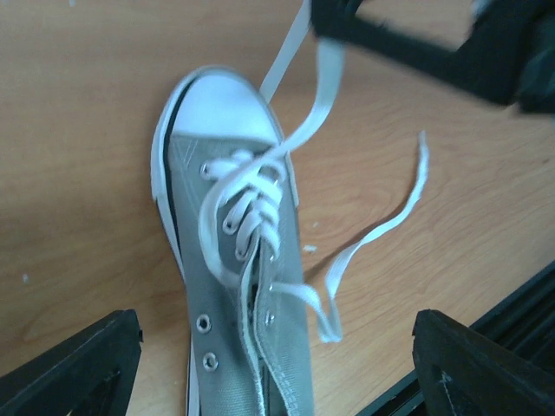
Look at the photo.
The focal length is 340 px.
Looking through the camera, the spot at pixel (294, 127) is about 0.275 metres away.
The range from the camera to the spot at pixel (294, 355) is 0.161 metres.
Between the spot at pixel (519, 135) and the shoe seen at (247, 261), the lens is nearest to the shoe seen at (247, 261).
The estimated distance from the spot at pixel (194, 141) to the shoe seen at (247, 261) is 0.077 metres.
